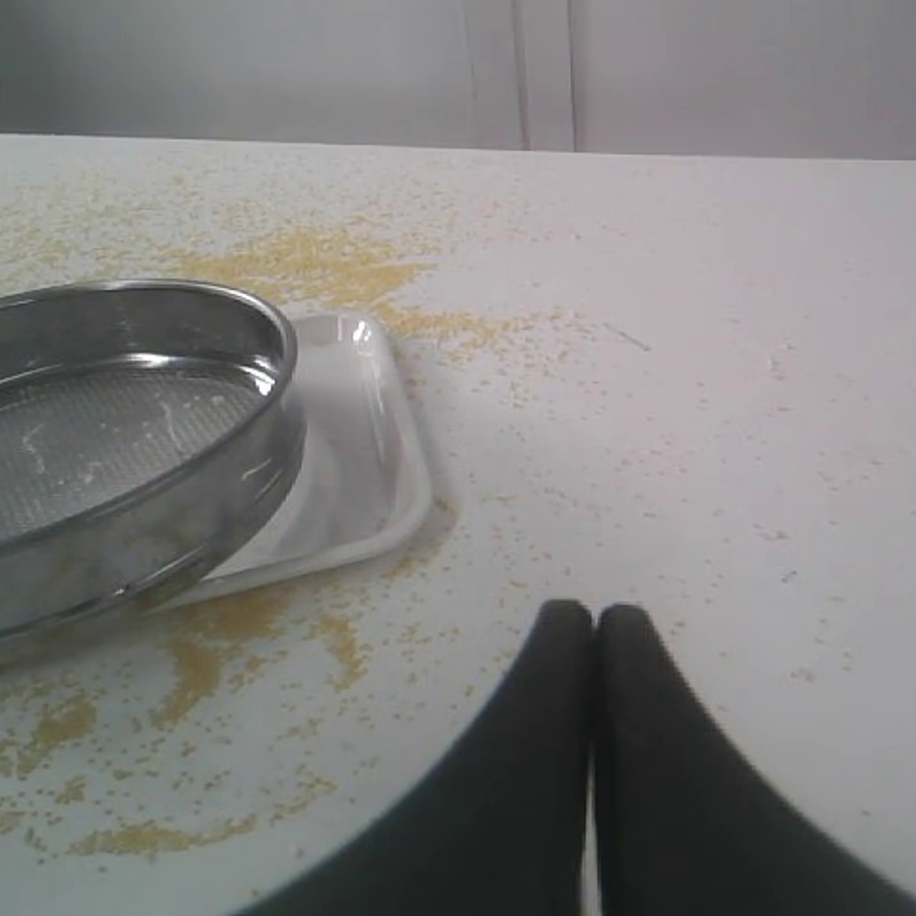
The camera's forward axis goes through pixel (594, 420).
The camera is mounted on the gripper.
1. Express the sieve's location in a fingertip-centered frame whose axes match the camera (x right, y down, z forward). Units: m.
(-0.205, -0.031, 0.314)
